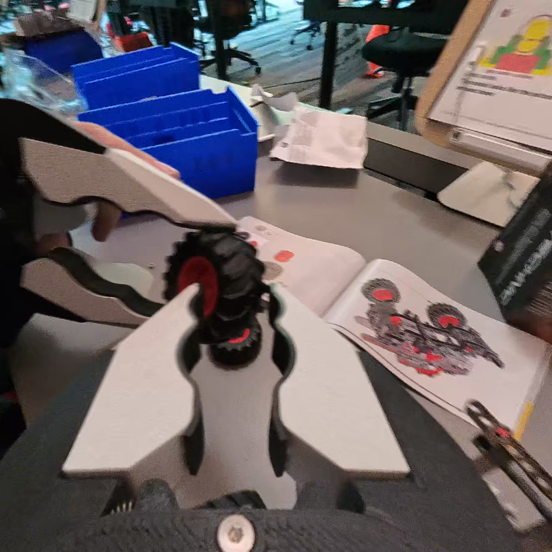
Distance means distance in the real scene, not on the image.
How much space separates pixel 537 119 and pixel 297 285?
0.290 meters

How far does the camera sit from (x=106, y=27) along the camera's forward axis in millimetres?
3790

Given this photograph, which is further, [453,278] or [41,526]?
[453,278]

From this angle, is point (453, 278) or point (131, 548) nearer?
point (131, 548)

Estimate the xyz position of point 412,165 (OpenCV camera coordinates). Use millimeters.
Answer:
(223, -179, 596)

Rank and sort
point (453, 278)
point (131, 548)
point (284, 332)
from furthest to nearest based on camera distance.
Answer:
point (453, 278) → point (284, 332) → point (131, 548)

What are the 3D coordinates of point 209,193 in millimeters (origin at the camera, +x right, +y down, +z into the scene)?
(-111, -131, 528)

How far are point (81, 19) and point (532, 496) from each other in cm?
146.5

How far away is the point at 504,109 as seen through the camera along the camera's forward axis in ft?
1.311

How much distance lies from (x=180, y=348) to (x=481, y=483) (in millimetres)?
75

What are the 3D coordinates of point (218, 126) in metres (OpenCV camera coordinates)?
(-0.118, -0.286, 0.651)

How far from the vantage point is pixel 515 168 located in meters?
0.389

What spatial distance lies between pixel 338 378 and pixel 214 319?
0.071 meters

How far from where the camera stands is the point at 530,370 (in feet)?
1.018

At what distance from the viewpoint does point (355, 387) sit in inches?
3.19

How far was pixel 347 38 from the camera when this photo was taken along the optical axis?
8.343ft

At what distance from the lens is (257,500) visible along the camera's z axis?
15.9 centimetres

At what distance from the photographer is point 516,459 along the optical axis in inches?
6.29

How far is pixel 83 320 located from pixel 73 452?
0.421ft

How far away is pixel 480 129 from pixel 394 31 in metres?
2.290

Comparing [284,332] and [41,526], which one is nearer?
[41,526]

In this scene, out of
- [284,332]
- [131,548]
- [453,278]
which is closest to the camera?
[131,548]

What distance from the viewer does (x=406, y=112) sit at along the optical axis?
2361 millimetres
